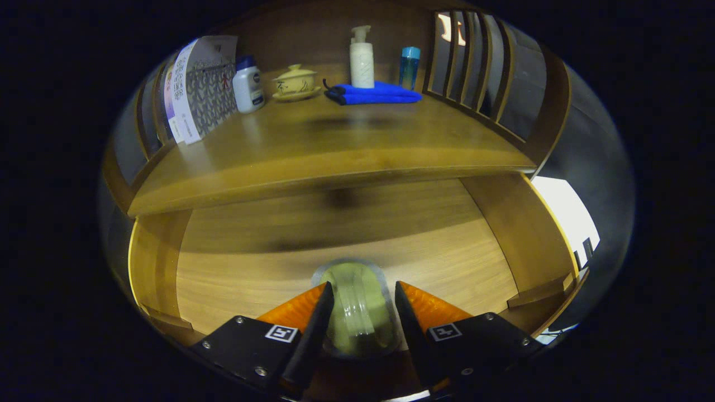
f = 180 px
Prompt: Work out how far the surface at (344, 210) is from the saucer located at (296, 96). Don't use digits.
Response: twenty-three centimetres

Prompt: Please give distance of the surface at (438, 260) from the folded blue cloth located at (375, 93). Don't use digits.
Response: twenty-seven centimetres

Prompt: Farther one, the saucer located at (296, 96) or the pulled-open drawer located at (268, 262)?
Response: the saucer

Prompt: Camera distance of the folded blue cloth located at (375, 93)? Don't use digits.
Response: twenty-one centimetres

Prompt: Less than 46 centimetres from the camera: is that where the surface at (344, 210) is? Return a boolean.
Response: true

